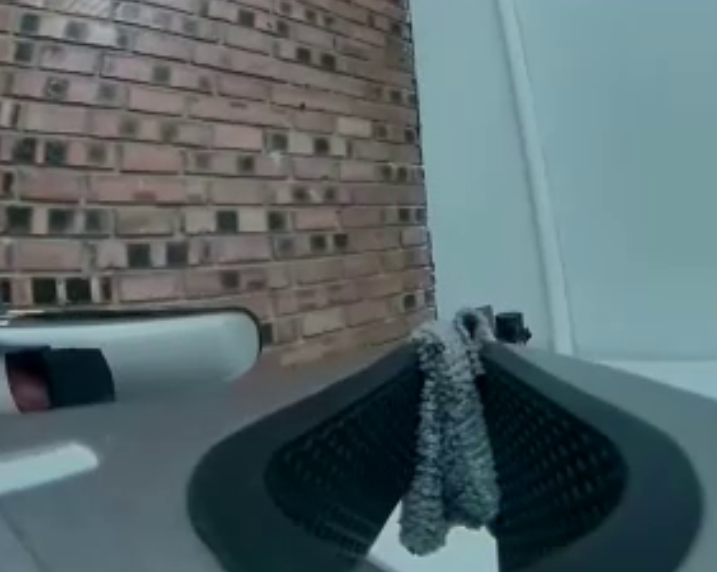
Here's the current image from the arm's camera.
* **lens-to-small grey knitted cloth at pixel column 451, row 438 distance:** 10.6 centimeters
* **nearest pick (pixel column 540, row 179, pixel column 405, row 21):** pixel column 540, row 179
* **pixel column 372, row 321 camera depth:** 99.9 centimeters
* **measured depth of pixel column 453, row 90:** 92.4 centimeters
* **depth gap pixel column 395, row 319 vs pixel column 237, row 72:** 27.1 centimeters
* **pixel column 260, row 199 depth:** 82.8 centimeters
